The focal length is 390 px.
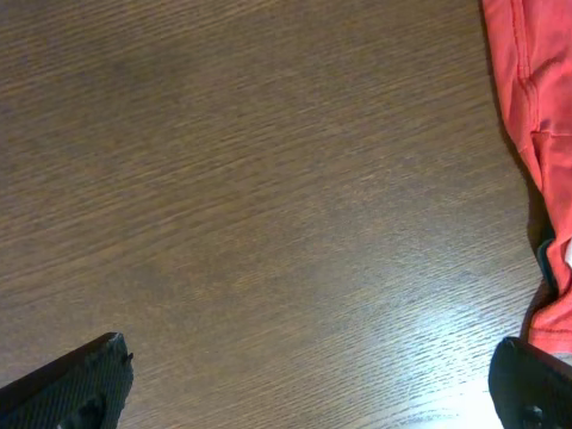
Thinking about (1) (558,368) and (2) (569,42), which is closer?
(1) (558,368)

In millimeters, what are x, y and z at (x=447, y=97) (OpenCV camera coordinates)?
(95, -69, 222)

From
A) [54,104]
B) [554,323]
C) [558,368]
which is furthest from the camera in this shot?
[554,323]

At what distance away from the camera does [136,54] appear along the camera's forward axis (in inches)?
8.25

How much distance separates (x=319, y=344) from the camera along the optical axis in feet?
0.765

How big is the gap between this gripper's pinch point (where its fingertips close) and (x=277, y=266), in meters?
0.132

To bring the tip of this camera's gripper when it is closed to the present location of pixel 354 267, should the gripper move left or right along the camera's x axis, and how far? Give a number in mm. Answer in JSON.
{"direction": "right", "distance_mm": 35}

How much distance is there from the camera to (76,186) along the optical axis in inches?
8.47

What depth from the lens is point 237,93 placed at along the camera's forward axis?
0.704 feet

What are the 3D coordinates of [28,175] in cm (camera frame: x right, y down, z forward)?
(-13.7, -2.1, 21.3)

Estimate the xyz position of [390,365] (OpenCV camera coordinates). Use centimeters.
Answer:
(6.5, 9.4, 23.8)

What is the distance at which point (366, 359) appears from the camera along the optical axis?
0.236 metres

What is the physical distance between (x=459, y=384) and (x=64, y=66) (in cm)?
29.7

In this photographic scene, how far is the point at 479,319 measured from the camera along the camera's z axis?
23.8 cm

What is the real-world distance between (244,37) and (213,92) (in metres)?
0.034

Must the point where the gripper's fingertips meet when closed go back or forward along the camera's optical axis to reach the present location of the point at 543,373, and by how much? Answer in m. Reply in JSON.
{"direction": "back", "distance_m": 0.023}

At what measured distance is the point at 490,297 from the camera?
237mm

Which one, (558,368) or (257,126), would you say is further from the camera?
(257,126)

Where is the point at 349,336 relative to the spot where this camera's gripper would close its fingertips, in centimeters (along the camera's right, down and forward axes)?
(3.3, 4.0, 13.9)

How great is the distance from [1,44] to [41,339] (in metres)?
0.158

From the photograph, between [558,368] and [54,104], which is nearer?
[558,368]

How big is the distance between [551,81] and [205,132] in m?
0.204

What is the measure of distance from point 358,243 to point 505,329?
0.377ft

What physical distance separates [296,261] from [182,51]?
0.131 metres

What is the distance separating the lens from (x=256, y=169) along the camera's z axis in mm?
220

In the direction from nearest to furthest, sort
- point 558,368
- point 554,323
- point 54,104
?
point 558,368 → point 54,104 → point 554,323

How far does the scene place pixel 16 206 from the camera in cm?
21.5
